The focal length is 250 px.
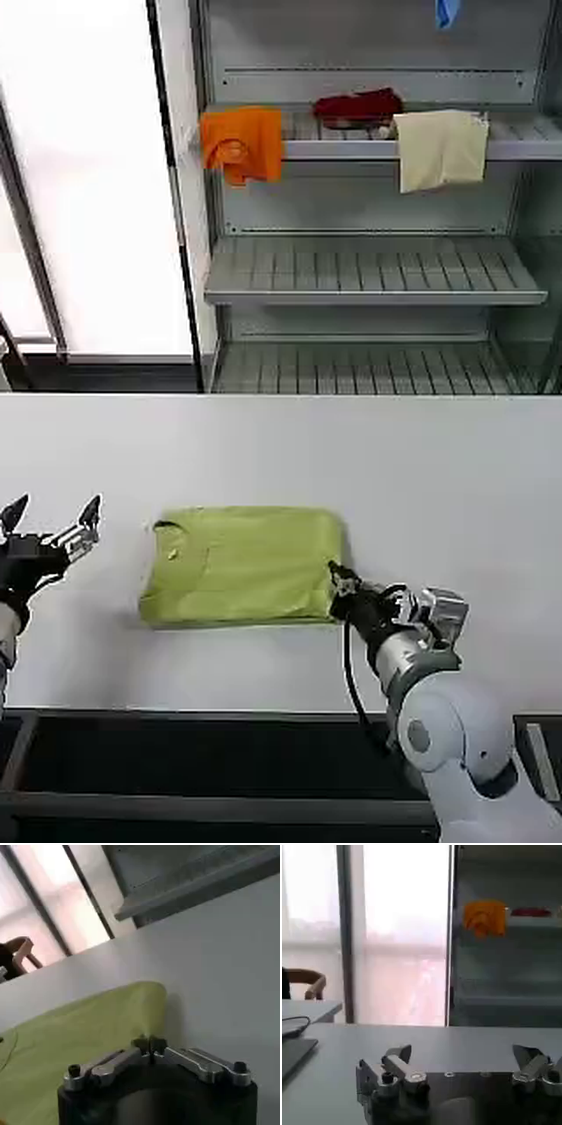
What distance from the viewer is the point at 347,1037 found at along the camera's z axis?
54.8 centimetres

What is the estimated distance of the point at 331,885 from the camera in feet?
5.688

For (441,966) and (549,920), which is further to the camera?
(441,966)

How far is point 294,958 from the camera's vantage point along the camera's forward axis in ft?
6.114

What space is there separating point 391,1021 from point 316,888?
102.7 cm

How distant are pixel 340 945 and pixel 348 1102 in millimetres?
1570

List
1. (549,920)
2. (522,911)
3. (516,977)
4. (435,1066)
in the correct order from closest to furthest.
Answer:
(435,1066), (549,920), (522,911), (516,977)

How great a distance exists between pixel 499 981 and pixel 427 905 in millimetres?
681

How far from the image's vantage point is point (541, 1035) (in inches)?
21.58

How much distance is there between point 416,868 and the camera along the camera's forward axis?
63.68 inches

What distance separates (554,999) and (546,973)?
413mm

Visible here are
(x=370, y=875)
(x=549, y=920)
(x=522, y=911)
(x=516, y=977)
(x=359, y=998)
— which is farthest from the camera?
(x=359, y=998)

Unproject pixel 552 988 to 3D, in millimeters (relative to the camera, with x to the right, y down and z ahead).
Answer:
(705, 18, 1286)

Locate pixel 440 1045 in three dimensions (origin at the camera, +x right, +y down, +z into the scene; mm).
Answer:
(38, 123, 509)

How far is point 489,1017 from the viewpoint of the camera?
1.502 m

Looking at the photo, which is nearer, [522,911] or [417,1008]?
[522,911]

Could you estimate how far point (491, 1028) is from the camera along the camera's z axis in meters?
0.594

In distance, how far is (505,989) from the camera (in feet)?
4.149

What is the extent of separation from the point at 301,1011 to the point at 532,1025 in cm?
128.0

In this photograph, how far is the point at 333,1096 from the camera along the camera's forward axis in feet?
1.168

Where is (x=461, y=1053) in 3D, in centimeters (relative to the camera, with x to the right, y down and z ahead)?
(7.6, 13.0, 47.4)

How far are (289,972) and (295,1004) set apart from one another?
1047 mm
